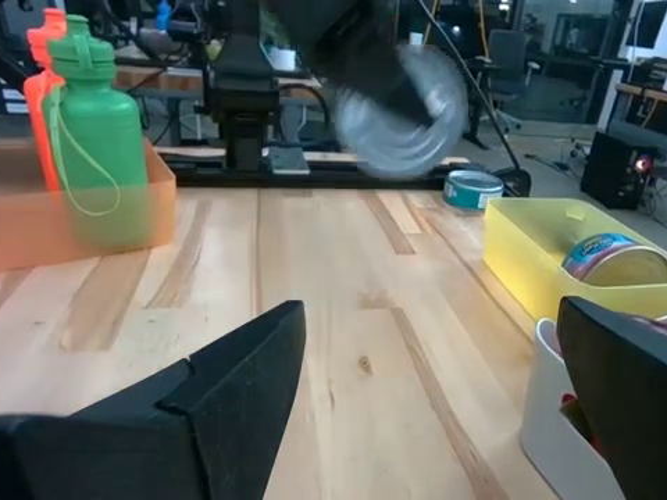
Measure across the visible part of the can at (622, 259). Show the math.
Real size ≈ 7.8 cm
Edge pixels: (566, 259), (666, 259)
Apparent size = 666 - 566 = 100 px
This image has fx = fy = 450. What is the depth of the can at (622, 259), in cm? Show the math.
Distance from the camera = focal length × real size / apparent size = 450 × 7.8 / 100 = 35.1 cm
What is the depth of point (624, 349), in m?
0.080
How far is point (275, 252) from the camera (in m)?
0.466
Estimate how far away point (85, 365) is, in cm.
29.6
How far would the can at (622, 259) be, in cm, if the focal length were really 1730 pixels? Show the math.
Distance from the camera = focal length × real size / apparent size = 1730 × 7.8 / 100 = 134.9 cm
